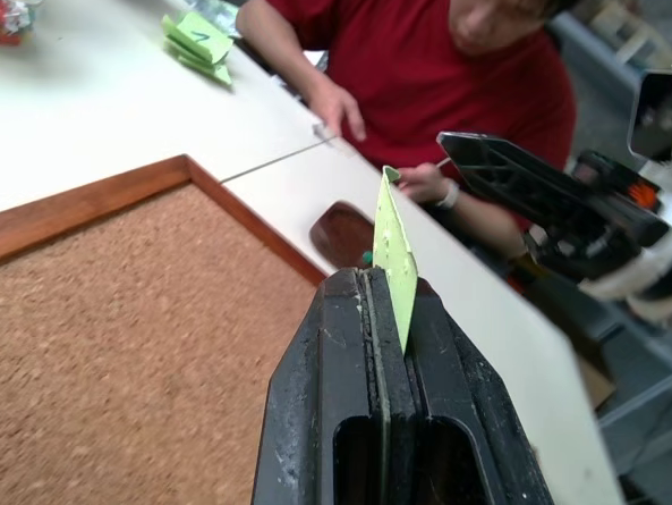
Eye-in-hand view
What distance separates the spot at (660, 276) from the camera?
21.4 centimetres.

What distance separates the spot at (54, 226) from the camera?
17.5 centimetres.

What distance separates the spot at (417, 78) from the camera?
75.0 centimetres.

